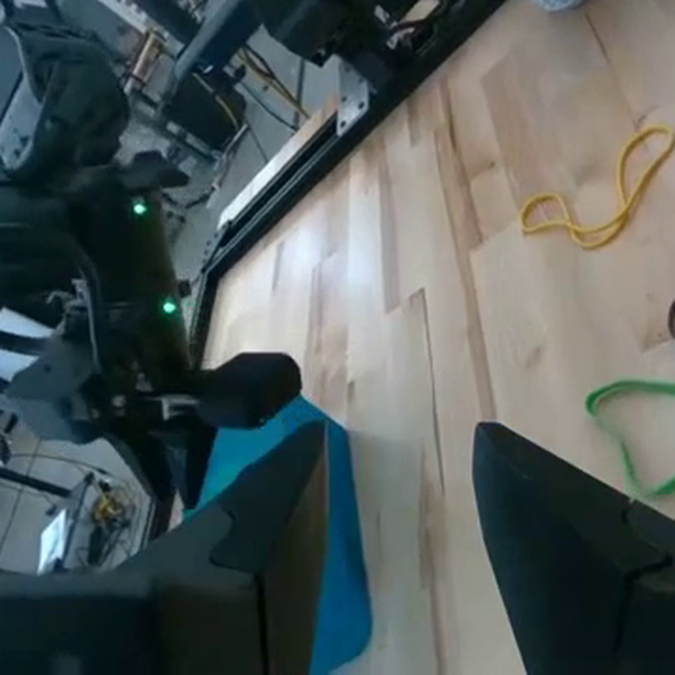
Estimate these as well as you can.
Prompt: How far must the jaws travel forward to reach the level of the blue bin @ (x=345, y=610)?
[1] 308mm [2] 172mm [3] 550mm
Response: [2]

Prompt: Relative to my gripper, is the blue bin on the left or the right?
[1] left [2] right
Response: [1]

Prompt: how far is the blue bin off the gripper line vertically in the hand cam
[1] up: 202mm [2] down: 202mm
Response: [2]

